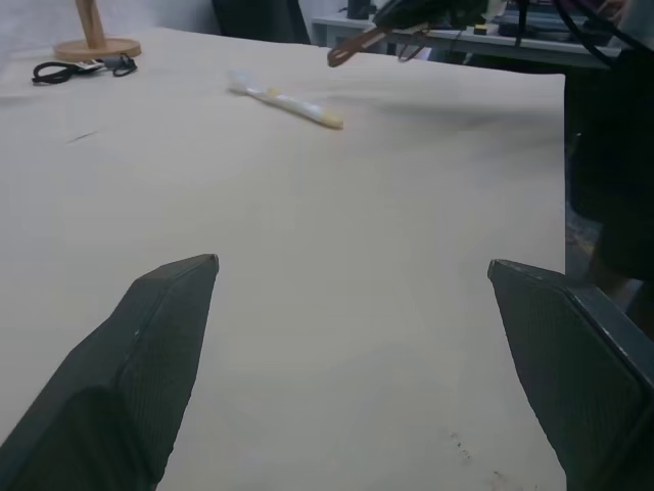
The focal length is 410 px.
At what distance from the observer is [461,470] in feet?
0.42

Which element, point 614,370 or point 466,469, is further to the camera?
point 466,469

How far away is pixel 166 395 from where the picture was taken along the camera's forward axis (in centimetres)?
6.9

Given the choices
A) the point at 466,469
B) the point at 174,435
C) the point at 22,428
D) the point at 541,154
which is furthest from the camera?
the point at 541,154

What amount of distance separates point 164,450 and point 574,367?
72 millimetres

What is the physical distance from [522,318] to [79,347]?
8.4 centimetres

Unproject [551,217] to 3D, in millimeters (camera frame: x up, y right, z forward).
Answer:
(19, 147, 262)

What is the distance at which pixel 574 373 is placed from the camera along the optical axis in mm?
68

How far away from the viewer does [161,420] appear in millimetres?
68

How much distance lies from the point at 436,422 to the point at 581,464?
81 millimetres

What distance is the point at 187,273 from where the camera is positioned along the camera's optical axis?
0.08 meters

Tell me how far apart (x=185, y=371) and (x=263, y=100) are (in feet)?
1.40

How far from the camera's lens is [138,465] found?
0.06 meters

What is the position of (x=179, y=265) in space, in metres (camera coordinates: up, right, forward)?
(-0.004, -0.032, 0.089)

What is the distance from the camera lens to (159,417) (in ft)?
0.22

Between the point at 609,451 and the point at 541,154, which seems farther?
the point at 541,154

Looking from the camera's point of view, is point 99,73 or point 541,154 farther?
point 99,73

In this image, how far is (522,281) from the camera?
3.38 inches

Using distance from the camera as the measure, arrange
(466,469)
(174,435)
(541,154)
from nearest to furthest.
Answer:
1. (174,435)
2. (466,469)
3. (541,154)

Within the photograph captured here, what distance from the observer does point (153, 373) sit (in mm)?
66

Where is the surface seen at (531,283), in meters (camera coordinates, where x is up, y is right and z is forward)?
(-0.008, 0.042, 0.082)

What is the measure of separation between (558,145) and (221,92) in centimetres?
37.2
